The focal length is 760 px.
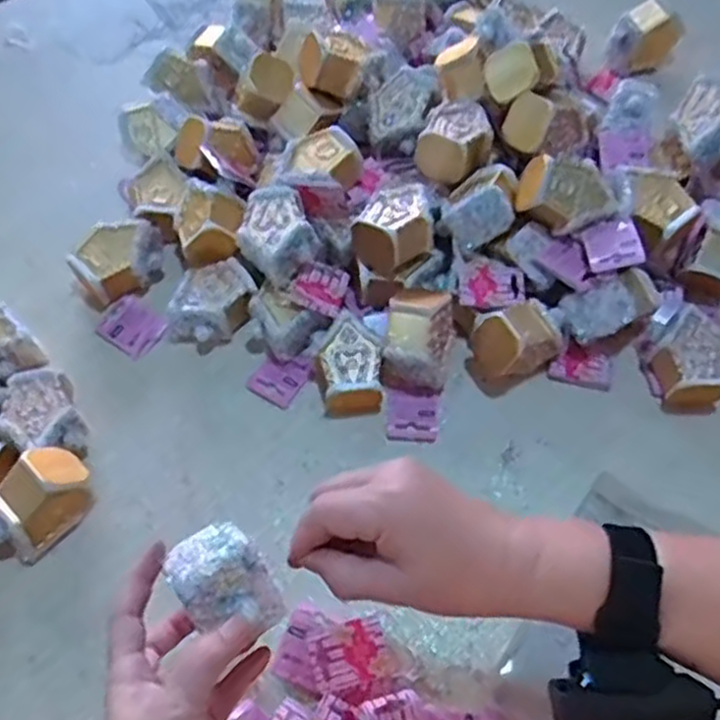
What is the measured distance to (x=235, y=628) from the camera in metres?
0.38

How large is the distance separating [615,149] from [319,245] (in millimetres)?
322

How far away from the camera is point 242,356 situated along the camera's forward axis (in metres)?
0.71

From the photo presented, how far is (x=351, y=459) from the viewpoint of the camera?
66.5cm

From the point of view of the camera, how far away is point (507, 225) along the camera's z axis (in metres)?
0.71

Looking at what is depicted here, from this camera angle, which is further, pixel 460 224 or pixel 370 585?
pixel 460 224

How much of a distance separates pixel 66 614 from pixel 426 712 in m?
0.30

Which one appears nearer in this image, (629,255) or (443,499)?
(443,499)

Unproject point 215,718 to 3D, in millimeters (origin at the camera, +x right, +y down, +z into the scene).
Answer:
(-81, 202, 422)

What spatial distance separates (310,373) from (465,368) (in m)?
0.14

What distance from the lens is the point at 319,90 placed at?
790 mm

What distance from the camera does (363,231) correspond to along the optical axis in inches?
26.69

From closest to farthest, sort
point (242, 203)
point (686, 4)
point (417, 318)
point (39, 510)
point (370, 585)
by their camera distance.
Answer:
point (370, 585)
point (39, 510)
point (417, 318)
point (242, 203)
point (686, 4)

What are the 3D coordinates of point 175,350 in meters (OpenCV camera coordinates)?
(-0.174, -0.009, 0.711)

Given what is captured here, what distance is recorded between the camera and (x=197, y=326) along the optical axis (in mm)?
697

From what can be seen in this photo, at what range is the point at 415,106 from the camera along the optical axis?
75.9 centimetres

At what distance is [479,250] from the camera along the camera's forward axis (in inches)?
28.45

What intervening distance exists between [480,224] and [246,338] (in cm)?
24.3

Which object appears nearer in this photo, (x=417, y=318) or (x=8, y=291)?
(x=417, y=318)

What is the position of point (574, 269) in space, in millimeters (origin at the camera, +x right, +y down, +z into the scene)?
(193, -82, 684)

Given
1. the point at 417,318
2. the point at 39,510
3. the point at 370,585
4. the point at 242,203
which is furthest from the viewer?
the point at 242,203

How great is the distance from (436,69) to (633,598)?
0.59 metres

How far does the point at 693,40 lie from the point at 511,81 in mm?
468
